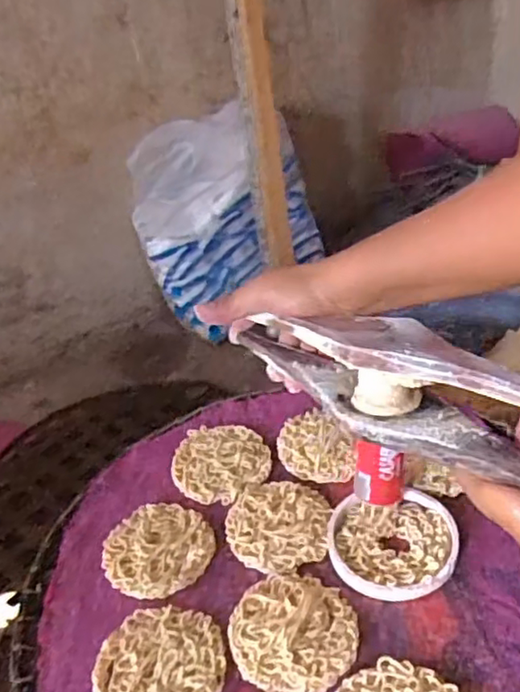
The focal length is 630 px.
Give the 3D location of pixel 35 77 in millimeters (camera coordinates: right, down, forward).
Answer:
(-299, -360, 875)

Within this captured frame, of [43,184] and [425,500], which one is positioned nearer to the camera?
[425,500]

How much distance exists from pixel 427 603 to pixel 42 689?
236mm

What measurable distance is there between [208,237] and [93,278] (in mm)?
199

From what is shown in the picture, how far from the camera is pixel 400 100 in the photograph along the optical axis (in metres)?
1.38

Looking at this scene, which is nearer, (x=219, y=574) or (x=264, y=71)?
(x=219, y=574)

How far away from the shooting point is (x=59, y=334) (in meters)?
1.01

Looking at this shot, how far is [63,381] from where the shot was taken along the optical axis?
103.3 cm

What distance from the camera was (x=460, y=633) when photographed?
37.3 cm

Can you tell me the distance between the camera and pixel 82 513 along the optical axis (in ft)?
1.57

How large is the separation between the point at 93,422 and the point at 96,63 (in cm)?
50.5

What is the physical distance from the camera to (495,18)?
51.43 inches

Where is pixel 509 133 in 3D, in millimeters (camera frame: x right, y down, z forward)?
(540, -458, 1349)

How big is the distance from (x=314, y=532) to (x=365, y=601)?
0.200ft

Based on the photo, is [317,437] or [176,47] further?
[176,47]

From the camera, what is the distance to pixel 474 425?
37.7 cm

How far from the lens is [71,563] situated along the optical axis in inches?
17.48

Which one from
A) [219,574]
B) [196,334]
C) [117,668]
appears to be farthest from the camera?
[196,334]

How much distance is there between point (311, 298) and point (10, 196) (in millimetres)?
642

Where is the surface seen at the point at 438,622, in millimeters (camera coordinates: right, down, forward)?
(110, 170, 383)

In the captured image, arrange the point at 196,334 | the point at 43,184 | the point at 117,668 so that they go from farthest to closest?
the point at 196,334, the point at 43,184, the point at 117,668

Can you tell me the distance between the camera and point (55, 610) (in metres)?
0.42

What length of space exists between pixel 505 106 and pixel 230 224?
84.0 cm
